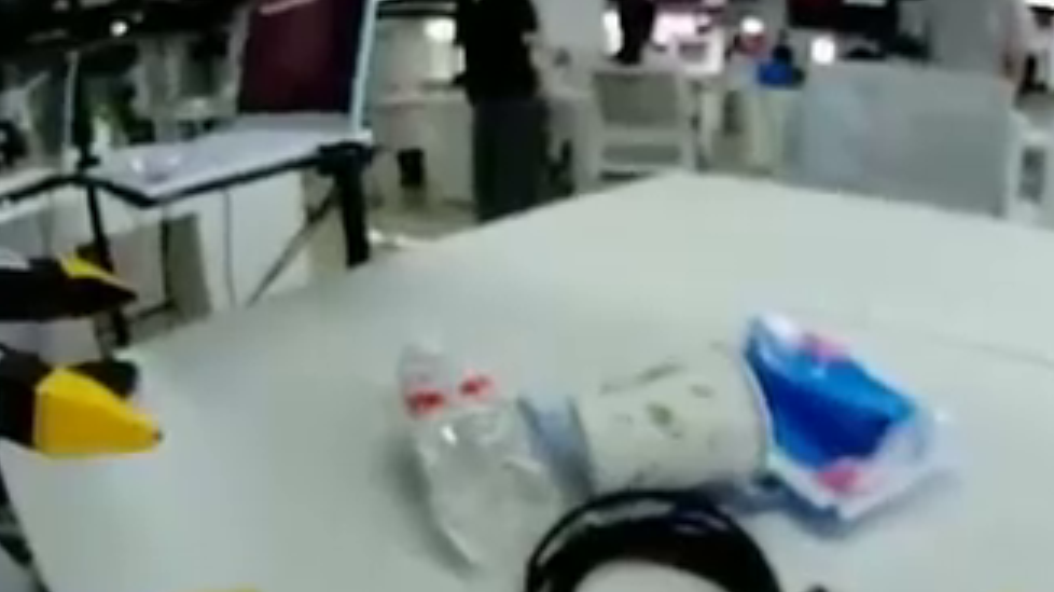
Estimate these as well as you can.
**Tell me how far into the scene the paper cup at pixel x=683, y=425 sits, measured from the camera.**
Roughly 0.305 m.

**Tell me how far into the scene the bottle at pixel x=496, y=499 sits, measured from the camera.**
Roughly 0.307 m.

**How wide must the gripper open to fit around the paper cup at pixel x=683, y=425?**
Best guess: 0.058 m.

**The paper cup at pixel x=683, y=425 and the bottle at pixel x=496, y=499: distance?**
About 0.093 m apart.

